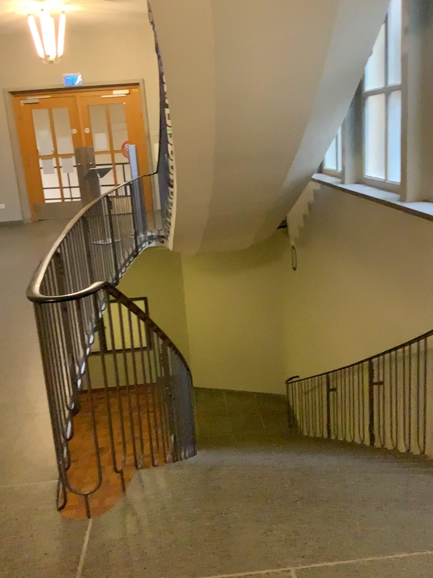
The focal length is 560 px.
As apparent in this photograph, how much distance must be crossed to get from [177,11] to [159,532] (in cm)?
291

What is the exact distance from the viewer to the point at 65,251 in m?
3.72

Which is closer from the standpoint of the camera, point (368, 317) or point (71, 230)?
point (71, 230)

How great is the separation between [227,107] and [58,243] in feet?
5.68

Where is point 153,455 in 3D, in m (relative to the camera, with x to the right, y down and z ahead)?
(-0.31, 0.83, 2.82)

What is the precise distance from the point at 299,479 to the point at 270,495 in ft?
0.52

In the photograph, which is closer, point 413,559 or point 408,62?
point 413,559

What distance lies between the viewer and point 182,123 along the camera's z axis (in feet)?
14.7

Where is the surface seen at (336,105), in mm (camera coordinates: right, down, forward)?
(999, -1527, 4634)

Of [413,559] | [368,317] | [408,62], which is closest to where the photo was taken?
[413,559]

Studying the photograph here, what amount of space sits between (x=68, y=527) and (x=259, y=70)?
314 cm

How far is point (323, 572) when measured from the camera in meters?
1.88

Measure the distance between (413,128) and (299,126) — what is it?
96 cm

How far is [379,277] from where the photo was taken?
4742mm

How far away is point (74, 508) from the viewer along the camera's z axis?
7.50 feet

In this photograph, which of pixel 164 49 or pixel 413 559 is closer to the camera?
pixel 413 559

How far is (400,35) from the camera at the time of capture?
13.7 feet

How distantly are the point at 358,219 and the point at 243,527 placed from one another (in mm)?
3394

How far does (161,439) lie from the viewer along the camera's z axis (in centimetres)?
300

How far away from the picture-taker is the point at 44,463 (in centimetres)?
263

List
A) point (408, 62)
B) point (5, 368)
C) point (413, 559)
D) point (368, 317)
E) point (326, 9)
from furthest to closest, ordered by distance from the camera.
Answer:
point (368, 317) > point (408, 62) > point (5, 368) > point (326, 9) > point (413, 559)

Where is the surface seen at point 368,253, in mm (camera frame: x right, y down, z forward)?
(1314, -305, 4857)

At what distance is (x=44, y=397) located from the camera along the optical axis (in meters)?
3.07
